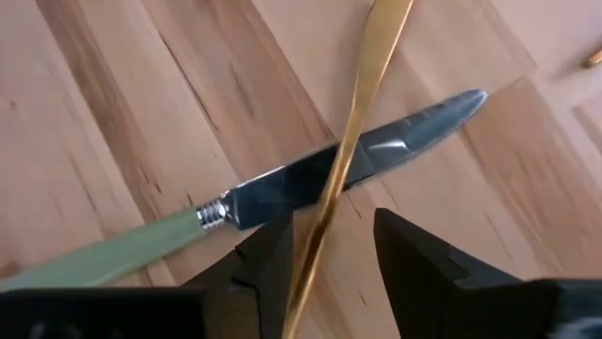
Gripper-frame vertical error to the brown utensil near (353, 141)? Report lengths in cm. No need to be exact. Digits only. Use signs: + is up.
2
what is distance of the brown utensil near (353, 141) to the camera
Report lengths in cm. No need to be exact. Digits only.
13
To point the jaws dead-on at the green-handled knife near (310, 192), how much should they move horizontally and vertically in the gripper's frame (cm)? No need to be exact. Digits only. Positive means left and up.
[1, 0]
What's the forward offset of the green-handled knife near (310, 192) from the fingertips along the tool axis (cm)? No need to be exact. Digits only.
2
